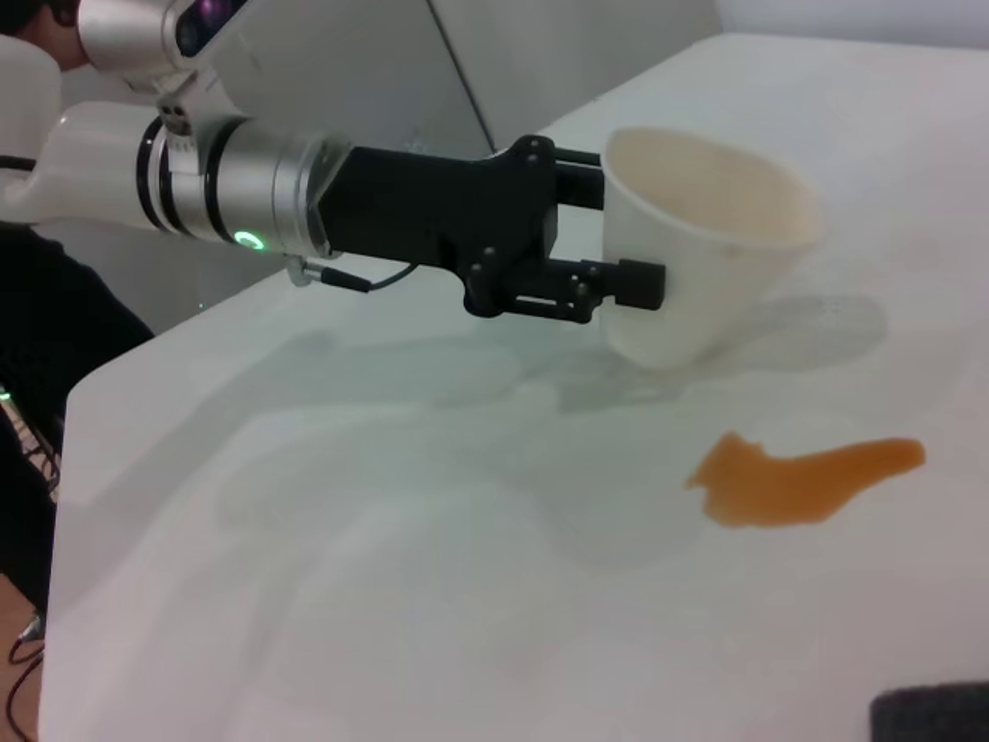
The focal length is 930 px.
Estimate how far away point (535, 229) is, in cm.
36.2
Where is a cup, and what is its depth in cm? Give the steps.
Location: (702, 207)
Opposite edges: (712, 141), (712, 345)
Size in the image = 345 − 141 = 204 px
Actual size ≈ 8.5 cm
Distance from the camera = focal length × actual size / size in the image = 930 × 8.5 / 204 = 38.8 cm
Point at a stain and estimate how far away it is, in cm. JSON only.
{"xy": [753, 487], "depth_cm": 32.8}
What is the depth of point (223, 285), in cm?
206.5
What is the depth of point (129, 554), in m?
0.455
